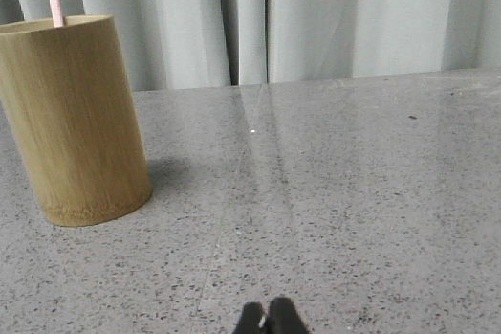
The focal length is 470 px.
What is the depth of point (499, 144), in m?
0.40
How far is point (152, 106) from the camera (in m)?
0.59
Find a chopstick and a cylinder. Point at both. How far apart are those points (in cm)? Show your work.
Chopstick: at (55, 4), depth ~ 32.5 cm
Cylinder: at (70, 118), depth ~ 29.1 cm
Difference across the image ~ 8.7 cm
Depth difference = 32.5 - 29.1 = 3.4 cm
Straight-line distance = sqrt(difference across the image**2 + depth difference**2) = sqrt(8.7**2 + 3.4**2) = 9.3 cm
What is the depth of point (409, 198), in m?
0.33
